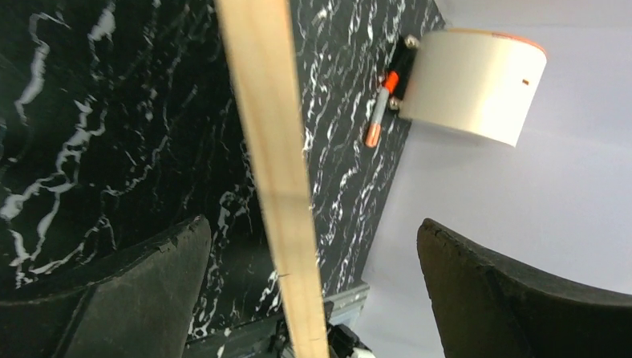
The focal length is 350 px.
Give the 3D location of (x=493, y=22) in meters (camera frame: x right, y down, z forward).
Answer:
(0.436, -0.382, 0.840)

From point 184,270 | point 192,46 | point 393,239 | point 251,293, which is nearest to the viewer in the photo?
point 184,270

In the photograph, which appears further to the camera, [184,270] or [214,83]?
[214,83]

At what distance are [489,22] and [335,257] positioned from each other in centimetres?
68.1

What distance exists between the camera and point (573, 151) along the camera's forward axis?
2.395 ft

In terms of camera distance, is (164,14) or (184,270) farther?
(164,14)

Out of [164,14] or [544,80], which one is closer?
[164,14]

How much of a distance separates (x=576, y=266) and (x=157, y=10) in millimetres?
863

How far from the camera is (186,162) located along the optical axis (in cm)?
38.8

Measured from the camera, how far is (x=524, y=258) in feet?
2.499

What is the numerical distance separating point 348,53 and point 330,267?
0.438m

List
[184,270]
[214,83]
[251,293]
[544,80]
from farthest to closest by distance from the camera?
1. [544,80]
2. [251,293]
3. [214,83]
4. [184,270]

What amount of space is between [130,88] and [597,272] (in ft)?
2.872

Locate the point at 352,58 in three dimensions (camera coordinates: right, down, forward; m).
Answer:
(0.062, -0.204, 0.586)

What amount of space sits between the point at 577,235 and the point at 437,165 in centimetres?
32.9

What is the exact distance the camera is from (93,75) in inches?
11.42

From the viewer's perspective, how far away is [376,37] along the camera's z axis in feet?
2.052

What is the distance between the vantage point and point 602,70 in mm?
716

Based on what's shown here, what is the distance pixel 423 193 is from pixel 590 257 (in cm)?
37.0

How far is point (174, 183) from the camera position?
384 millimetres

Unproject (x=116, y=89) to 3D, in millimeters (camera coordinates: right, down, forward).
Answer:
(-178, -80, 309)

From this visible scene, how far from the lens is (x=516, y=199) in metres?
0.781

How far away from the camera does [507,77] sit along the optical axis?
1.940 ft
